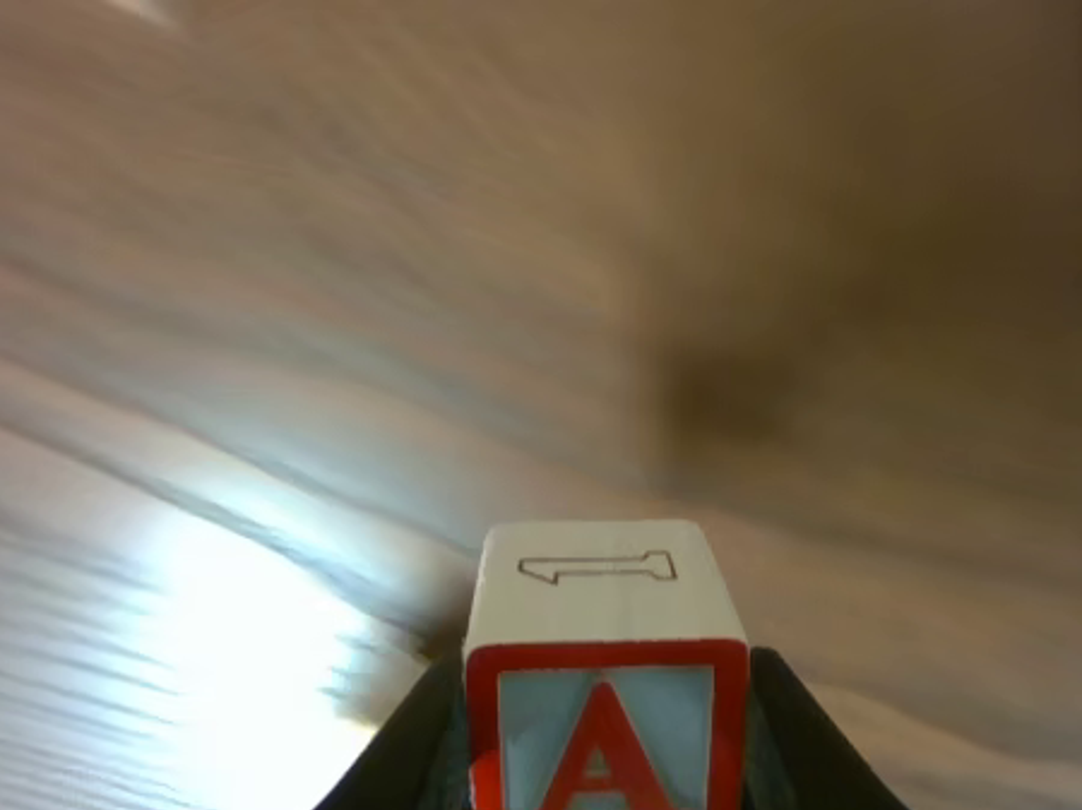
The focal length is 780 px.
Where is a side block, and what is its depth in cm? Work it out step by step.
Pixel: (604, 652)
Edges: (467, 693), (746, 693)
Size in the image = 746 - 467 = 279 px
True size ≈ 2.8 cm
Depth = focal length × true size / size in the image = 780 × 2.8 / 279 = 7.8 cm
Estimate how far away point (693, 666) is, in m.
0.079
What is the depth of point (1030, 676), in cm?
16.4
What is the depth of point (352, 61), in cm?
14.8
